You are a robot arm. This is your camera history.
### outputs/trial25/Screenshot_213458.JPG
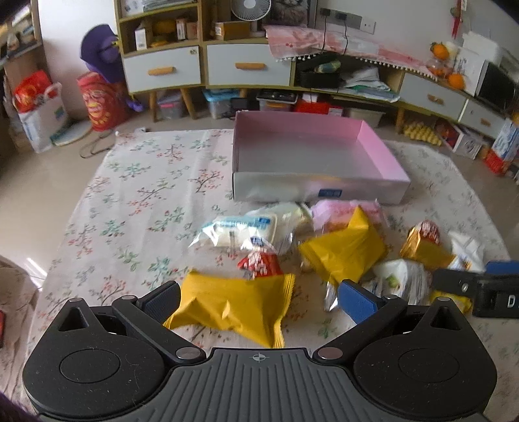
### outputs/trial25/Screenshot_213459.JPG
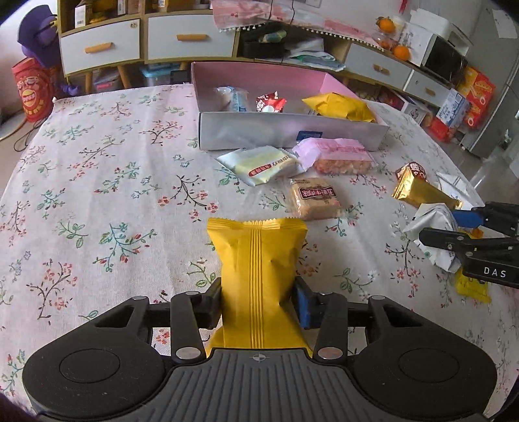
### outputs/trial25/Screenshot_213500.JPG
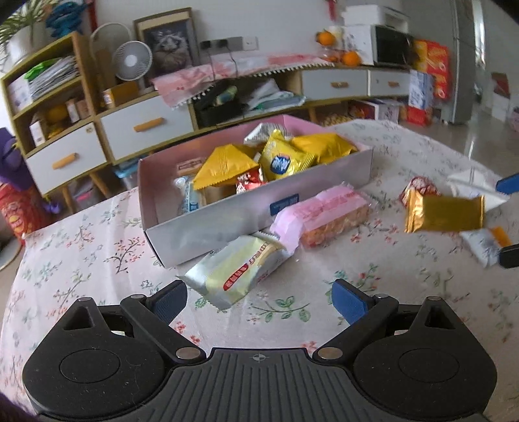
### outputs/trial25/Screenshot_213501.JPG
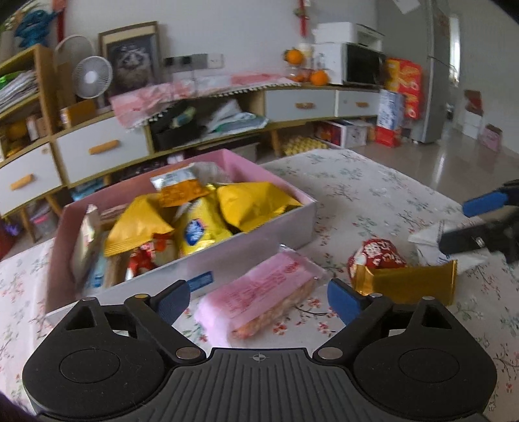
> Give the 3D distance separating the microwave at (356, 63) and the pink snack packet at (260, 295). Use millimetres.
1459mm
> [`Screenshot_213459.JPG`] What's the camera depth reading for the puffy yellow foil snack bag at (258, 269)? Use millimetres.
125mm
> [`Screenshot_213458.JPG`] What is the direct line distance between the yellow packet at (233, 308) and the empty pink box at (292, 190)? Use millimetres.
167mm
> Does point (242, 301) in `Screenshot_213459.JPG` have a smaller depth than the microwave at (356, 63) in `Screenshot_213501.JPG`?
Yes
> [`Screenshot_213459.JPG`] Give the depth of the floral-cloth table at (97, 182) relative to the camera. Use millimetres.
200mm
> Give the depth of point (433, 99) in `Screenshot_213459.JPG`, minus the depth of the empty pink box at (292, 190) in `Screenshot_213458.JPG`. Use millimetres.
874mm
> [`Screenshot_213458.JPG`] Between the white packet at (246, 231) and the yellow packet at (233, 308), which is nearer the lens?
The yellow packet
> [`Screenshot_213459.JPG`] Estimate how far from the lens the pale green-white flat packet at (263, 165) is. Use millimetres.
227mm
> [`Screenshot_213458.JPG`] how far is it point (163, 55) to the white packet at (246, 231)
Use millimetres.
992mm
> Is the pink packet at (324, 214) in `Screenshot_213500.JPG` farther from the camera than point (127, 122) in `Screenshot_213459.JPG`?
No
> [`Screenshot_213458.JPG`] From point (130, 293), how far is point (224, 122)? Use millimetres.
1016mm
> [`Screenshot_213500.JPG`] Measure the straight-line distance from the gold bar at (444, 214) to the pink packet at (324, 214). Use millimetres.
125mm
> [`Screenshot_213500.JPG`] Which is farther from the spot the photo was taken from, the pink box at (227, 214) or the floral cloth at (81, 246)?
The floral cloth
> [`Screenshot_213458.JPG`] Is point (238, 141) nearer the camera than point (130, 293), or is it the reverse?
Point (130, 293)
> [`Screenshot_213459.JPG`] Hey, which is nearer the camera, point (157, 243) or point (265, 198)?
Point (157, 243)
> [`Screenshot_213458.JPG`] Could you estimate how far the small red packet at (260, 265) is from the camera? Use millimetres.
229mm
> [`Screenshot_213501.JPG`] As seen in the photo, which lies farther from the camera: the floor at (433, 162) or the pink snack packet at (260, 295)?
The floor
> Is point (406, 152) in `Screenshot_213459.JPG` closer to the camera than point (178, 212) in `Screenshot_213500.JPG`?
No
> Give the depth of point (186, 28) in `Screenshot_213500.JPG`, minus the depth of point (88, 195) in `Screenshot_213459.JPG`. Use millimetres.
644mm
